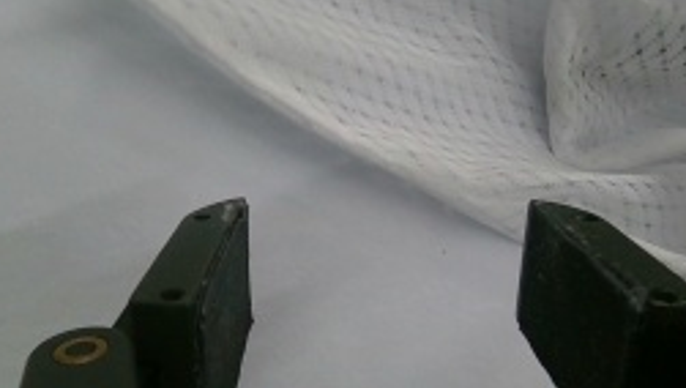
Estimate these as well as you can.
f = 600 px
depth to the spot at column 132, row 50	6 inches
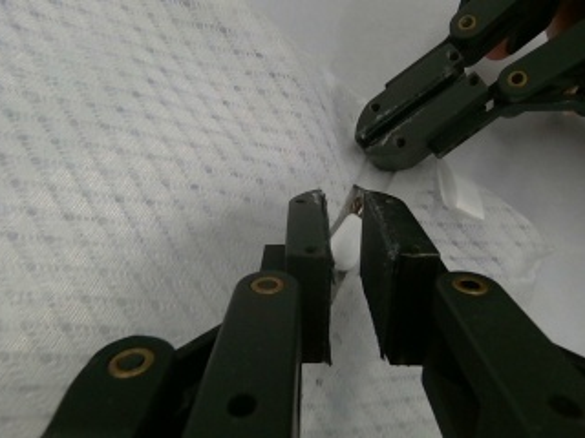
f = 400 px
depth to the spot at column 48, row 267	4 inches
